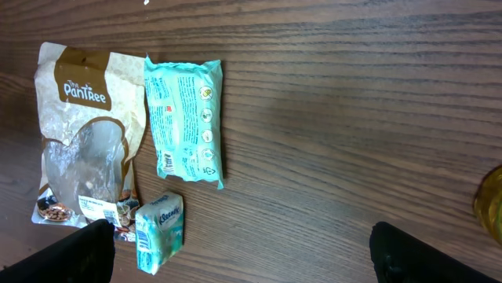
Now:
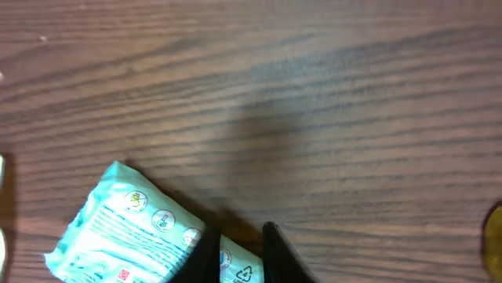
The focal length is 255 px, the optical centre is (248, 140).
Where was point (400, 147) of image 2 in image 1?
[437, 106]
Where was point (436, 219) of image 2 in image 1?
[447, 165]
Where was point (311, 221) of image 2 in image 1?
[349, 146]
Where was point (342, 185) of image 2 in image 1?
[380, 125]
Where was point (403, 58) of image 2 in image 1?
[468, 31]
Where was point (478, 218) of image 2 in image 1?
[483, 171]
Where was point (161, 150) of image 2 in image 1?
[252, 75]
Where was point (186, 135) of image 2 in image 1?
[272, 67]
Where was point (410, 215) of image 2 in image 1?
[427, 158]
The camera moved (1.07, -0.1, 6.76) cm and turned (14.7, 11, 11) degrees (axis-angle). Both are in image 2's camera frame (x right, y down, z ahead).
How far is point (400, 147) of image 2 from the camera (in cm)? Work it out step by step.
In image 1: (437, 106)
Lens distortion: small
Without the rotation = (437, 106) rotated by (-14.7, -11, -11) degrees = (365, 145)
Disparity in x = 365 - 400 = -35 px
Pixels from centre = 365 - 248 = 117 px
Depth = (focal length · move right - pixels from centre · move ahead) / disparity = (255 · 1.07 - 117 · 6.76) / (-35) = (272.85 - 790.92) / (-35) = -518.07 / (-35) = 14.8 cm
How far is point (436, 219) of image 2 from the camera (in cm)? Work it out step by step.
In image 1: (447, 165)
Lens distortion: small
Without the rotation = (447, 165) rotated by (-14.7, -11, -11) degrees = (390, 195)
Disparity in x = 390 - 436 = -46 px
Pixels from centre = 390 - 248 = 142 px
Depth = (focal length · move right - pixels from centre · move ahead) / disparity = (255 · 1.07 - 142 · 6.76) / (-46) = (272.85 - 959.92) / (-46) = -687.07 / (-46) = 14.9 cm
